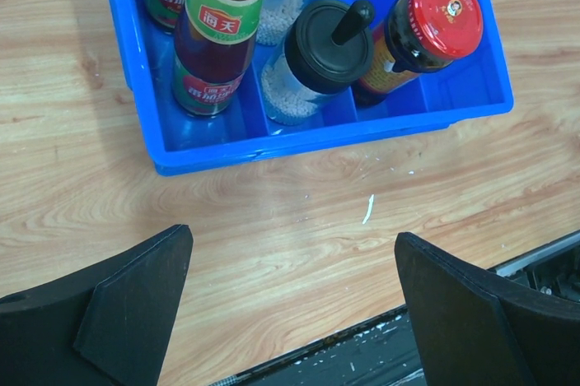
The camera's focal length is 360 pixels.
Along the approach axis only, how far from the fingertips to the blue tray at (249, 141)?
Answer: ~10.5 centimetres
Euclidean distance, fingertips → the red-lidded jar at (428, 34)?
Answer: ~18.8 centimetres
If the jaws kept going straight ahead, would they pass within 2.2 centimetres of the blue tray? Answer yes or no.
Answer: no
